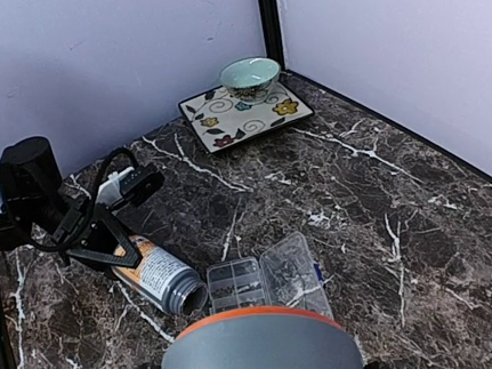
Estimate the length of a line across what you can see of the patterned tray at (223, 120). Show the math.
Physical size ≈ 20.7 cm
Opposite edges: (194, 129), (292, 91)
Size in the image = sqrt((292 - 194)^2 + (129 - 91)^2) = 105 px
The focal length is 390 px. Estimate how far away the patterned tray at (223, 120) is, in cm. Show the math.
Depth = focal length * physical size / size in the image = 390 * 20.7 / 105 = 76.9 cm
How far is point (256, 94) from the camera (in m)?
0.725
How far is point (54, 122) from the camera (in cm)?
68.5
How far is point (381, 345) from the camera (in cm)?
38.8
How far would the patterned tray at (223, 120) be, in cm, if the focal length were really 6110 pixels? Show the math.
Depth = focal length * physical size / size in the image = 6110 * 20.7 / 105 = 1204.5 cm
